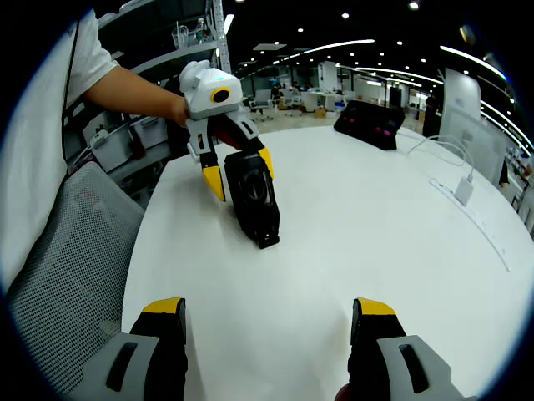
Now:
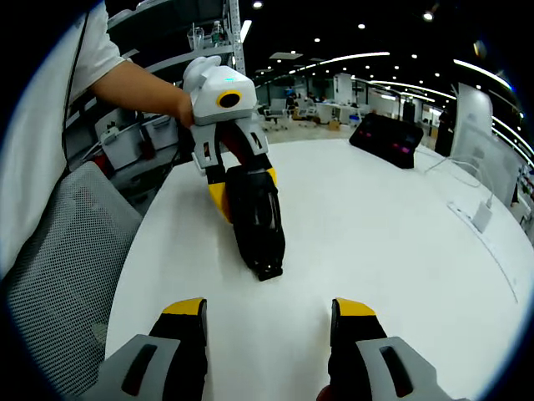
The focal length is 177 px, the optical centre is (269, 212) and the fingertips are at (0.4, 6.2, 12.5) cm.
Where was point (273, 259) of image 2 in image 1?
[270, 228]
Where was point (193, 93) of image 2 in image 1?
[188, 93]
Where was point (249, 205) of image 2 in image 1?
[247, 182]
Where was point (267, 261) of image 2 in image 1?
[265, 231]
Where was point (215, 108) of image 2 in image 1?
[209, 103]
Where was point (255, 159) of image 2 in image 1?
[248, 145]
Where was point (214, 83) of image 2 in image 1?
[206, 82]
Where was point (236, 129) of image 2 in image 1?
[227, 120]
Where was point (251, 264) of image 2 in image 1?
[251, 235]
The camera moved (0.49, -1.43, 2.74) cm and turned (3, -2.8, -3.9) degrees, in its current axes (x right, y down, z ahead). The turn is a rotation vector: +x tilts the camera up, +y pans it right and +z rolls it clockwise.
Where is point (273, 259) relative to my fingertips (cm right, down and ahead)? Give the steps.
Match in image 1: (270, 228)
Lens distortion: small
Corrected for the turn = (270, 228) rotated by (-3, 2.8, 3.9) degrees = (277, 238)
Disparity in y = 238 - 259 = -21 px
Pixels from centre = 238 - 212 = 26 px
Depth = (focal length * move down - pixels from centre * move ahead) / disparity = (177 * (-1.43) - 26 * 2.74) / (-21) = (-253.11 - 71.24) / (-21) = -324.35 / (-21) = 15.4 cm
Right of the camera = (x - centre x) * depth / focal length = (273 - 269) * 15.4 / 177 = 0.3 cm
Down from the camera = (y - centre y) * depth / focal length = (259 - 212) * 15.4 / 177 = 4.1 cm
From the fingertips = (right, down, depth) - fingertips = (0.3, 4.1, 15.4) - (0.4, 6.2, 12.5) = (-0.1, -2.1, 2.9) cm
Between the fingers? no
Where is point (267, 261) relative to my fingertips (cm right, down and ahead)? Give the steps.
Match in image 1: (265, 231)
Lens distortion: small
Corrected for the turn = (265, 231) rotated by (-3, 2.8, 3.9) degrees = (272, 240)
Disparity in y = 240 - 261 = -21 px
Pixels from centre = 240 - 212 = 28 px
Depth = (focal length * move down - pixels from centre * move ahead) / disparity = (177 * (-1.43) - 28 * 2.74) / (-21) = (-253.11 - 76.72) / (-21) = -329.83 / (-21) = 15.7 cm
Right of the camera ≈ -0.1 cm
Down from the camera ≈ 4.5 cm
From the fingertips = (right, down, depth) - fingertips = (-0.1, 4.5, 15.7) - (0.4, 6.2, 12.5) = (-0.5, -1.7, 3.2) cm
Between the fingers? no
